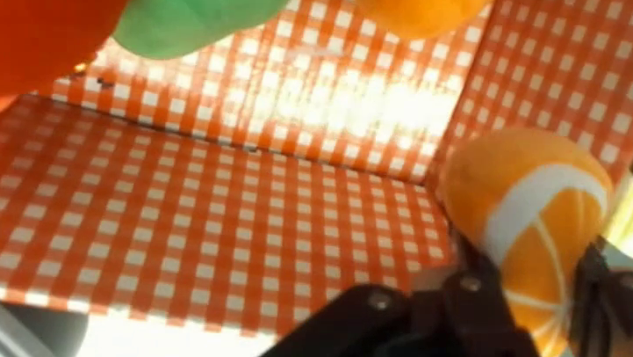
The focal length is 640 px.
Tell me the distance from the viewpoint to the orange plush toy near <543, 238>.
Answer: 137 millimeters or so.
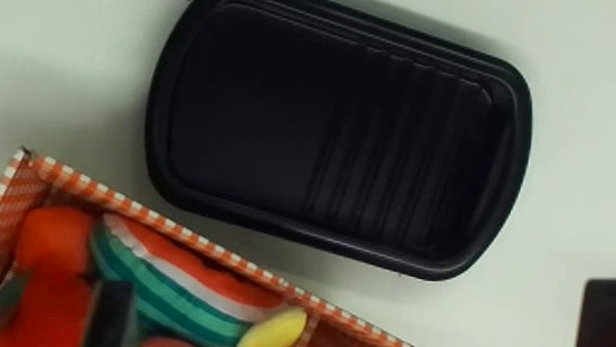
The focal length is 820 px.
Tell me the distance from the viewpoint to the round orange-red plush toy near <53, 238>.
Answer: 473 millimeters or so.
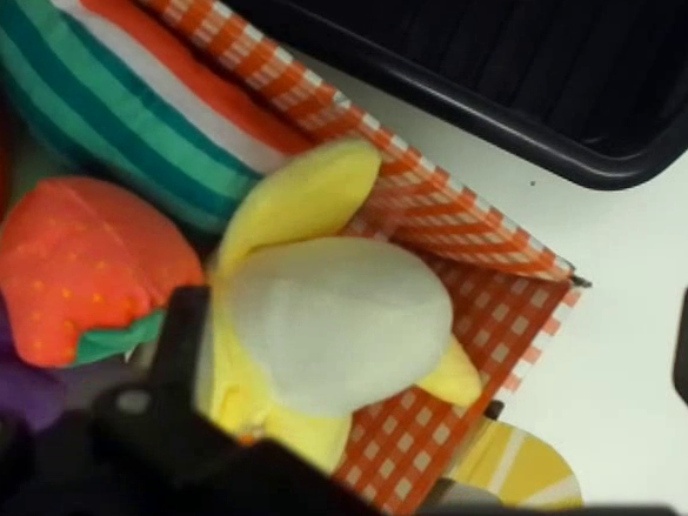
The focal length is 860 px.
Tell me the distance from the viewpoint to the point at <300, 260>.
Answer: 231 millimeters or so.
